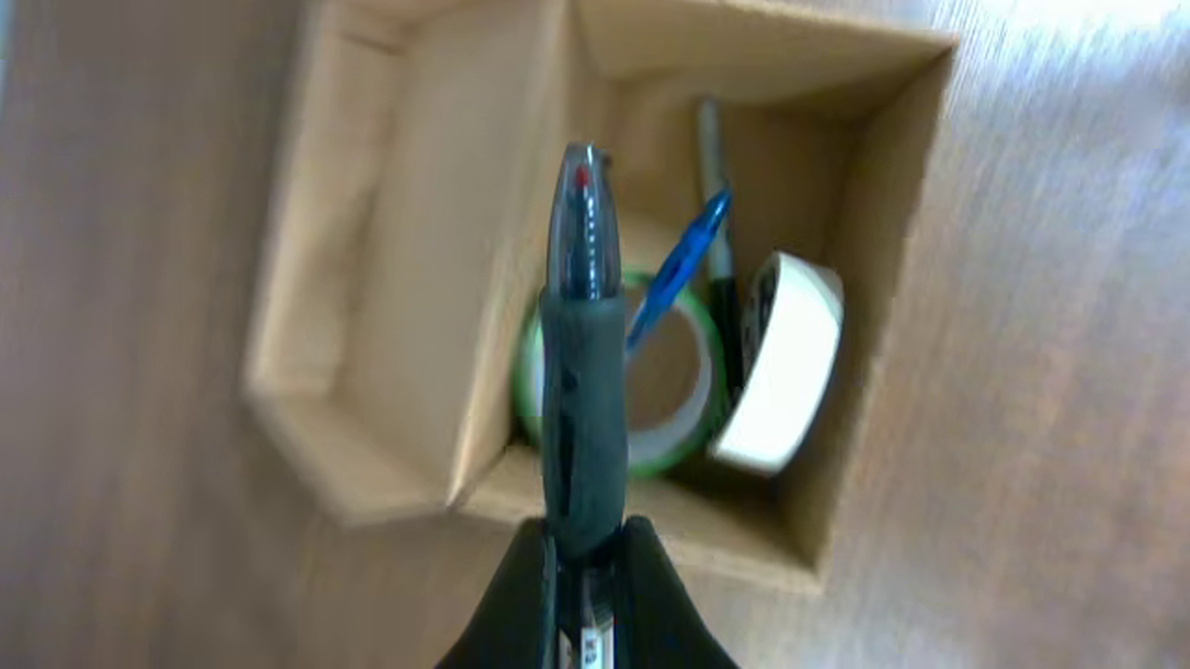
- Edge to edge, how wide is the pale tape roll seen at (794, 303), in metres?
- around 0.030m
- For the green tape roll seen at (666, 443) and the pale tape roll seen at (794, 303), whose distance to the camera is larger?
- the green tape roll
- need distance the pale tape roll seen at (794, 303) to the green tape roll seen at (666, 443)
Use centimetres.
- around 9.1cm
